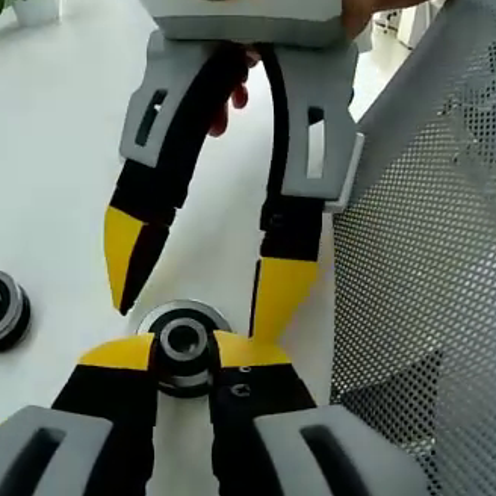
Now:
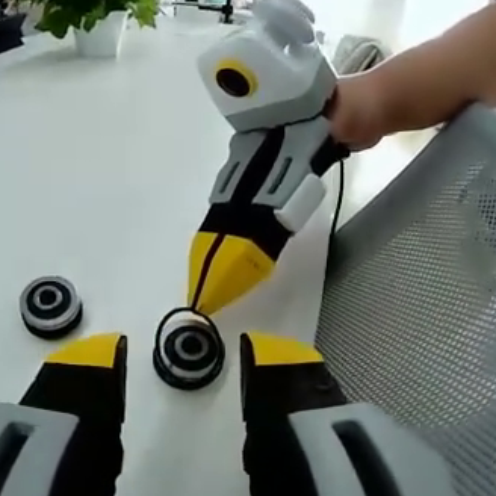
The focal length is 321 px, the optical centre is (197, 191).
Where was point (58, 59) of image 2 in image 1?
[0, 38]
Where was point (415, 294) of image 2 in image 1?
[450, 216]
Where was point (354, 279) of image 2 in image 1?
[366, 206]
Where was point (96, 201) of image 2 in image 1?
[39, 169]
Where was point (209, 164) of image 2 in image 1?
hidden
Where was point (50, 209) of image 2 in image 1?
out of view
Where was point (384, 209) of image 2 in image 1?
[388, 116]
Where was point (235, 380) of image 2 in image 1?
hidden
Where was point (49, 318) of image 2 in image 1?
out of view
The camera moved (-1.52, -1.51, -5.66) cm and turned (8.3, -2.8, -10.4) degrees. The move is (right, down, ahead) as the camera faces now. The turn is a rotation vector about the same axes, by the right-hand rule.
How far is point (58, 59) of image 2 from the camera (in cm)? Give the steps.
In image 1: (0, 38)
Lens distortion: too large to triangulate
Depth ≈ 75.6 cm
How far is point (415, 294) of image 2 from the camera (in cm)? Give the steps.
In image 1: (450, 216)
Lens distortion: too large to triangulate
Depth ≈ 17.9 cm
